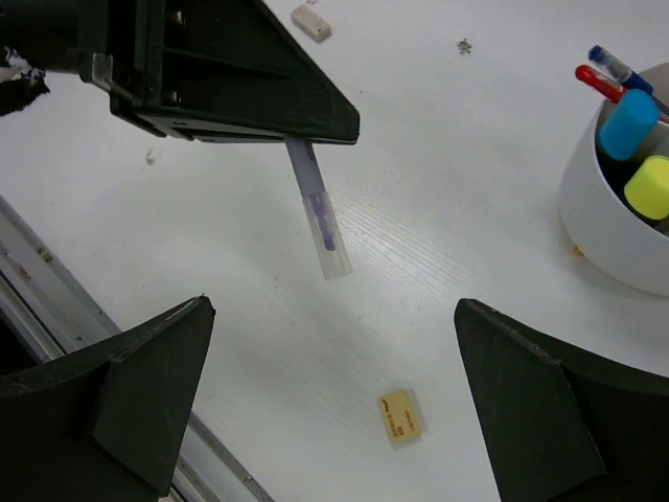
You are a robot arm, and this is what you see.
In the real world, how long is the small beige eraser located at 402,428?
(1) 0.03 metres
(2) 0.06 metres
(1)
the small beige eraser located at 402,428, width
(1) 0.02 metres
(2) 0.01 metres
(1)
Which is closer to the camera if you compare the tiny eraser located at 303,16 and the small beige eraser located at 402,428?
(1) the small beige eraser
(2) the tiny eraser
(1)
